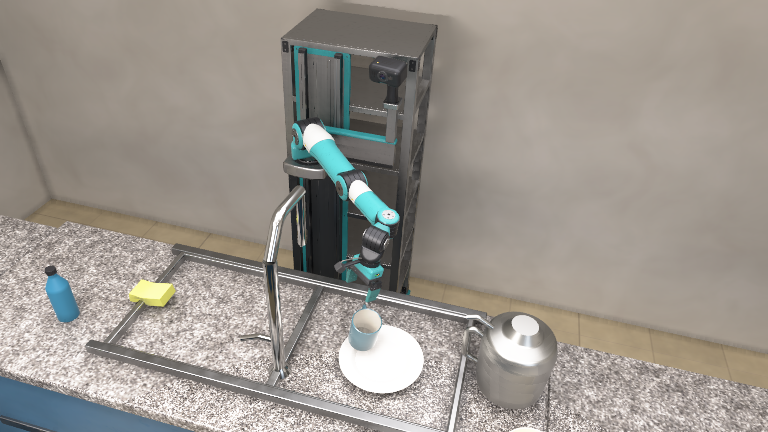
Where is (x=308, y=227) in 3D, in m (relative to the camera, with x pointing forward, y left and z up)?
(2.560, 0.345, -0.053)

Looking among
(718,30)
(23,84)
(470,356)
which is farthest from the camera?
(23,84)

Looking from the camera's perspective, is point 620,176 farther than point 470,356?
Yes

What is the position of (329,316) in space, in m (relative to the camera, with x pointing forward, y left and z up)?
(2.001, 0.195, -0.359)

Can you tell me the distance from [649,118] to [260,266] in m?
1.86

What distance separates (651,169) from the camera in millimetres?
2713

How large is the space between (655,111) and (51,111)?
11.278ft

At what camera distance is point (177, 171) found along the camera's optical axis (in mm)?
3508

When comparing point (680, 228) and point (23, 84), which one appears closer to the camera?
point (680, 228)

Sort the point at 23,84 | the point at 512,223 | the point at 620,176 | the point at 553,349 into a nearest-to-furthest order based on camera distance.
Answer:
the point at 553,349, the point at 620,176, the point at 512,223, the point at 23,84

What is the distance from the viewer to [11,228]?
2291mm

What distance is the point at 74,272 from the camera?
2109mm

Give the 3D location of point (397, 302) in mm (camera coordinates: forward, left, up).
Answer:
(2037, -49, -314)

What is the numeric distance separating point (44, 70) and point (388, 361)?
111.49 inches

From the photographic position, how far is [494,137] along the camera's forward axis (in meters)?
2.83

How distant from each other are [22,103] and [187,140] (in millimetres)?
1133

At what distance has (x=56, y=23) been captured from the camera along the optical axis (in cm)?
310.0

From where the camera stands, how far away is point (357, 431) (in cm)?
164.8

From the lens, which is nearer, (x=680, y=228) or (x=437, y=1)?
(x=437, y=1)

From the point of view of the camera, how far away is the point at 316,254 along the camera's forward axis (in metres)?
2.69

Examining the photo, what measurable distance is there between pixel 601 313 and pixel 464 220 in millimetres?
1002

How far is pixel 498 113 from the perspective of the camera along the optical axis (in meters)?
2.75

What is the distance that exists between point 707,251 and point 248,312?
7.663 feet
